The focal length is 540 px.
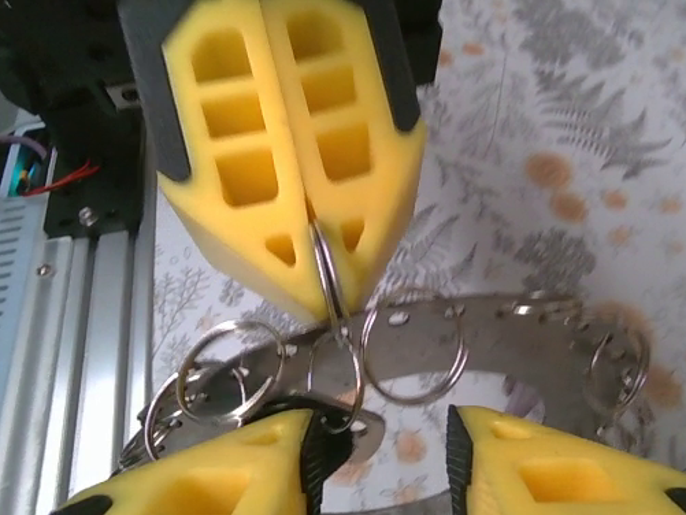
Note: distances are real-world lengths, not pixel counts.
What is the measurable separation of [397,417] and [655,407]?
15.9 cm

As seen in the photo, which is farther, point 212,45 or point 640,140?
point 640,140

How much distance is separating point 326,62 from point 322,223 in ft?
0.104

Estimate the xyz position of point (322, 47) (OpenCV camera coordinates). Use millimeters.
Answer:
(-4, -44, 109)

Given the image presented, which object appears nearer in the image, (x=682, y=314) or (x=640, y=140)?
(x=682, y=314)

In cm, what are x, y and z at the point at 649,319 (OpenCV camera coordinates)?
(20.9, 4.3, 35.2)

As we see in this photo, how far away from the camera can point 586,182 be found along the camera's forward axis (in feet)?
1.386

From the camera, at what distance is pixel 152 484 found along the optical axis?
7.1cm

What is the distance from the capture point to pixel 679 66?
19.63 inches

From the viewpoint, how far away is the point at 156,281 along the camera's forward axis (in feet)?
1.303

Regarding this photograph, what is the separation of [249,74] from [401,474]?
26.5 centimetres

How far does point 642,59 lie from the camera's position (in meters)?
0.507

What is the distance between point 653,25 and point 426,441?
0.509 m

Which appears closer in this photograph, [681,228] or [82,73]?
[82,73]

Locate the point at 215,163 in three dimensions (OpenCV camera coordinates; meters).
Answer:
(-0.023, -0.017, 0.100)

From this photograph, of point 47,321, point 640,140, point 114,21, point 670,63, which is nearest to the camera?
point 114,21

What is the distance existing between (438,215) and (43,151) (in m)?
0.353

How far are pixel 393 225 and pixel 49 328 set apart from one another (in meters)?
0.352

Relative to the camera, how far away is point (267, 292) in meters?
0.109

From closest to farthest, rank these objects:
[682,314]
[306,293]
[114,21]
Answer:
[306,293]
[114,21]
[682,314]

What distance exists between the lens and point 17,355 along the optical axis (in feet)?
1.220

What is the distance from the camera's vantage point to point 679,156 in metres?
0.432

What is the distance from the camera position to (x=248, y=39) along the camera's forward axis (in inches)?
4.00
